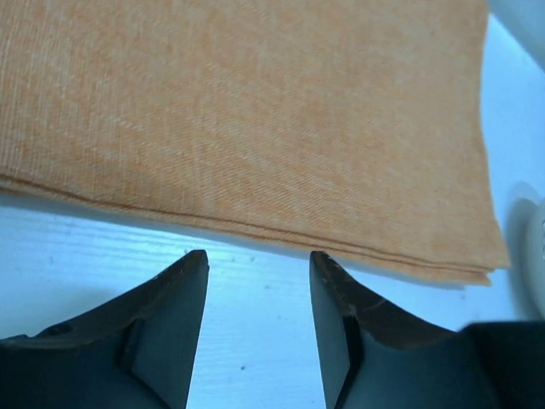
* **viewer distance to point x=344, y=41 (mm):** 315
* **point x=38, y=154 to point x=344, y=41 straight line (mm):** 247
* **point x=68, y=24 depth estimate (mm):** 179
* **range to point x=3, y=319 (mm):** 158
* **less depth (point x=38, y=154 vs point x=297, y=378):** point x=38, y=154
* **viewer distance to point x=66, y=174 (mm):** 160
